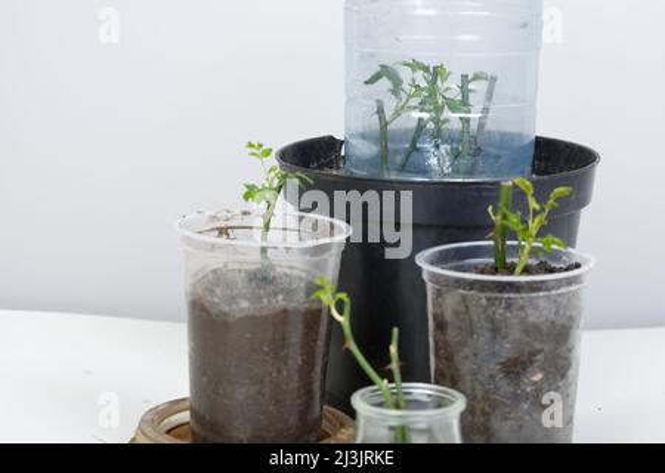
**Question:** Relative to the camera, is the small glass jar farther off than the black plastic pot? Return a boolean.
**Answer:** False

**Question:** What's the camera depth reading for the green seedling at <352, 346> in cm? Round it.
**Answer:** 98 cm

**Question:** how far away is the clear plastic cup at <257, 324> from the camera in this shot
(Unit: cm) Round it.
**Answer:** 104 cm

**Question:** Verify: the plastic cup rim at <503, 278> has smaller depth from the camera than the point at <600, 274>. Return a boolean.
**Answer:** True

